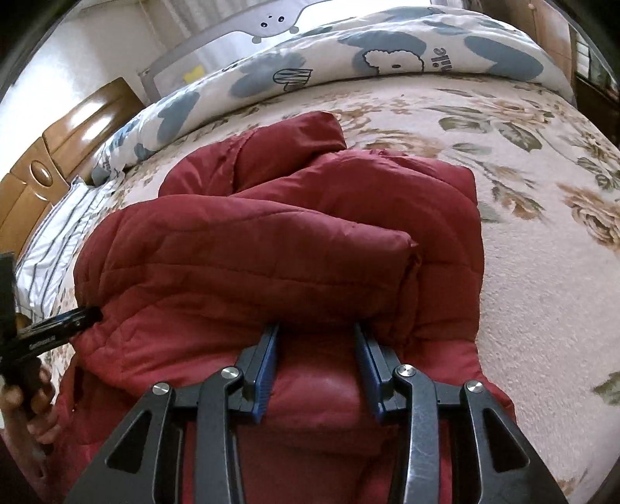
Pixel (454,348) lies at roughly 95 millimetres from the camera.
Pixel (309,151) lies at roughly 219 millimetres from the camera.
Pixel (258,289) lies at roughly 107 millimetres from the camera.
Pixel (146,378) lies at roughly 90 millimetres from the camera.
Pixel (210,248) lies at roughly 111 millimetres from the camera.
